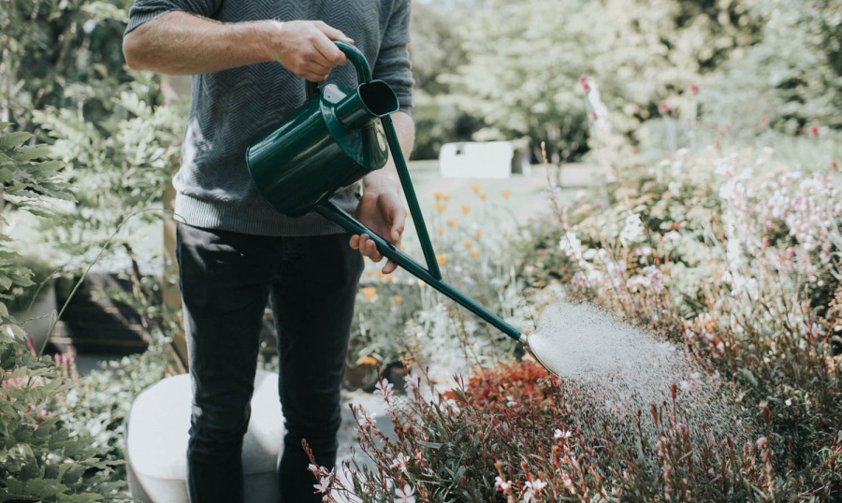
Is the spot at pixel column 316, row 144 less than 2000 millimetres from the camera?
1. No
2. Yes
2.

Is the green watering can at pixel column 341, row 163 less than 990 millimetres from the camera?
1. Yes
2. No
2.

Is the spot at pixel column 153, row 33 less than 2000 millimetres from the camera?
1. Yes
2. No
1.

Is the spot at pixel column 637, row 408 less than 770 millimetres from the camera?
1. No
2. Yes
1.

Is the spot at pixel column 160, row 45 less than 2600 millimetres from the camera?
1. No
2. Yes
2.

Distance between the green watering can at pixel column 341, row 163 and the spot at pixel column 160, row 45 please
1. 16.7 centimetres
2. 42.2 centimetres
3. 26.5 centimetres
2.

